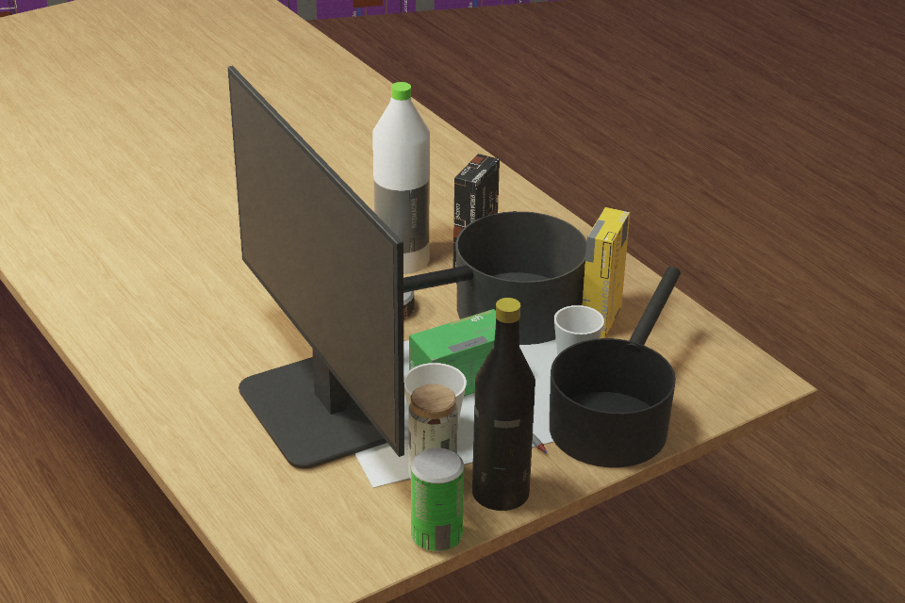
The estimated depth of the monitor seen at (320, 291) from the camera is 6.7 ft.
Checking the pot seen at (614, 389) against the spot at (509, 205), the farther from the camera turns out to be the spot at (509, 205).
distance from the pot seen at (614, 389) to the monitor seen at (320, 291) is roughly 1.5 ft
